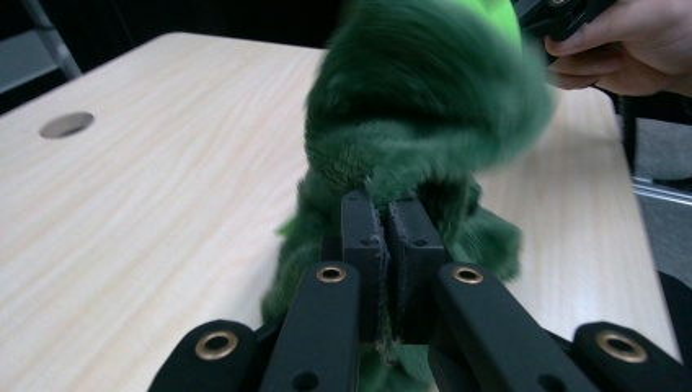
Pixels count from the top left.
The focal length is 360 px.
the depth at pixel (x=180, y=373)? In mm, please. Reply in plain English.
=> The depth is 52 mm.
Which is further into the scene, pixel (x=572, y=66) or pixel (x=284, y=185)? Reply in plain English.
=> Pixel (x=284, y=185) lies farther out.
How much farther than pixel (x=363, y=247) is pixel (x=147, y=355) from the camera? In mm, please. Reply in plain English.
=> 115 mm behind.
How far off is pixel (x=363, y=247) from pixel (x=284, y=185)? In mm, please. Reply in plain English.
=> Best guess: 217 mm.
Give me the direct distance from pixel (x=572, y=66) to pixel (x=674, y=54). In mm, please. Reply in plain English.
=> Somewhere around 52 mm.
